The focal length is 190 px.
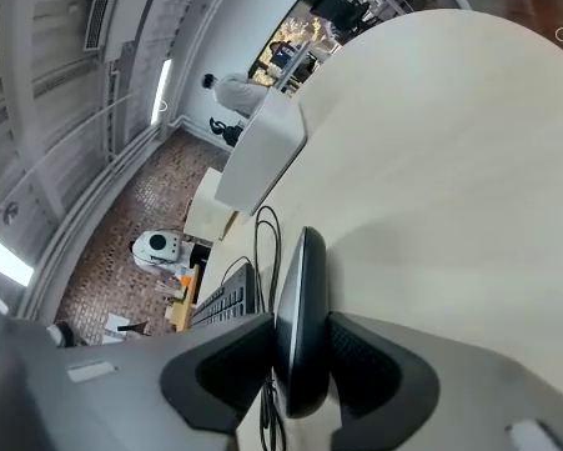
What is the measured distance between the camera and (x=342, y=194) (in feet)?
0.485

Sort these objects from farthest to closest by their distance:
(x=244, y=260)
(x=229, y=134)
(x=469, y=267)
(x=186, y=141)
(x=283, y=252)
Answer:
(x=186, y=141), (x=229, y=134), (x=244, y=260), (x=283, y=252), (x=469, y=267)

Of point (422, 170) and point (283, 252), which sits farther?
point (283, 252)

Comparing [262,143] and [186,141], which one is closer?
[262,143]

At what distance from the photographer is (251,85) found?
83.09 inches

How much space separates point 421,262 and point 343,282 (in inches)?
2.01

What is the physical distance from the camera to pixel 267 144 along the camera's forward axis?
0.879 feet

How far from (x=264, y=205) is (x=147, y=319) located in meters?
2.910

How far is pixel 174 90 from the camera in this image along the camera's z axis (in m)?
3.044

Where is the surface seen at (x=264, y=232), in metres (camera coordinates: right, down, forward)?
(-0.026, 0.011, 0.277)

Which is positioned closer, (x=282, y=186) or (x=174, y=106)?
(x=282, y=186)

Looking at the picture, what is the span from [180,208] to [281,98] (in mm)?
3576

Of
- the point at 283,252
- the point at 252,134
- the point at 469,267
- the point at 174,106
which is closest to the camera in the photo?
the point at 469,267

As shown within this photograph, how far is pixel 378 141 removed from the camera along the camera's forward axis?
128mm

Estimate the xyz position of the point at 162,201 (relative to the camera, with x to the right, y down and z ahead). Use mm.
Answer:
(-2200, -426, 3229)

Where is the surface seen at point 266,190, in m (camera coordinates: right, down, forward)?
(-0.027, -0.062, 0.329)

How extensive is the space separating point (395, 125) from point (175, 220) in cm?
366.7

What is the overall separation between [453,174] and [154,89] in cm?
478.2

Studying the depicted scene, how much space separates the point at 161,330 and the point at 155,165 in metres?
3.112

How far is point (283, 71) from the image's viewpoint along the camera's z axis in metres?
1.912

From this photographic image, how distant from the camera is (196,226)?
56.9 cm

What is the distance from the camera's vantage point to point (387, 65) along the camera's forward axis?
14.5cm

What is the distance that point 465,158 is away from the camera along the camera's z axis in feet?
0.215
